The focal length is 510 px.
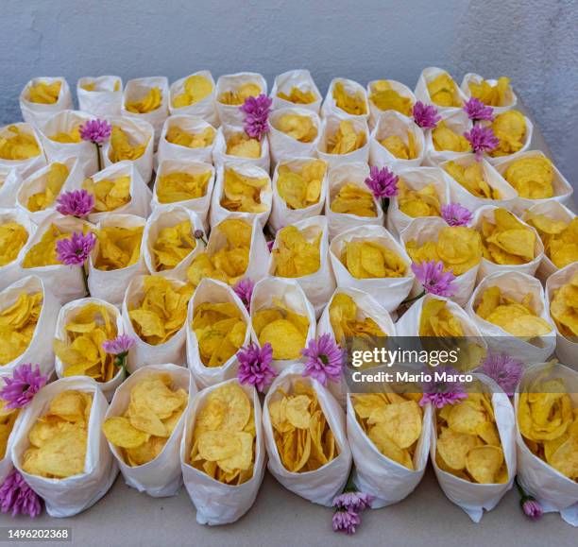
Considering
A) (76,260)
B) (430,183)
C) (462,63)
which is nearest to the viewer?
(76,260)

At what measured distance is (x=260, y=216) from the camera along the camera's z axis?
3.45 ft

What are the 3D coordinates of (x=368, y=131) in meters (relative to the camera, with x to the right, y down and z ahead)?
(0.19, -0.35, 1.24)

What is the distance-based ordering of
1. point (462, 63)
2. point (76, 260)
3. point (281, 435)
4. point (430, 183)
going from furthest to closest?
point (462, 63), point (430, 183), point (76, 260), point (281, 435)

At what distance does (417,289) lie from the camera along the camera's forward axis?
98 cm

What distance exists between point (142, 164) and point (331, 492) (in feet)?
2.71

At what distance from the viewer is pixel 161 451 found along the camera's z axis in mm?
776

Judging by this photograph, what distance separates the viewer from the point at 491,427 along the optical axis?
792 millimetres

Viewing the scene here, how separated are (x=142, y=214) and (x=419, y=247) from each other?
60cm

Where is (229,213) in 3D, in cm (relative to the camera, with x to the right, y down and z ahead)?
(-12, -12, 104)

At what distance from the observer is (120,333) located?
90 cm

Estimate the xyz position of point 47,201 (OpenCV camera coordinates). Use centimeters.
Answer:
(-51, -15, 108)

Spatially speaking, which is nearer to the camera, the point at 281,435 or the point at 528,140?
the point at 281,435

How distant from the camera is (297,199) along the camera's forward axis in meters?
1.09

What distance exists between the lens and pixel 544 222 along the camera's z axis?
1.05m

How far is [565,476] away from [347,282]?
17.9 inches

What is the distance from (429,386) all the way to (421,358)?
50 millimetres

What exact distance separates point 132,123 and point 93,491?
84 centimetres

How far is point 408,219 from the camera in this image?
105 cm

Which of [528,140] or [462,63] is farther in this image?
[462,63]

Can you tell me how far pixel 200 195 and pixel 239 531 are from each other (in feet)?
2.21

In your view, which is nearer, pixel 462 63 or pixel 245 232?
pixel 245 232

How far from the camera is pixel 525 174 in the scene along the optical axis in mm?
1148
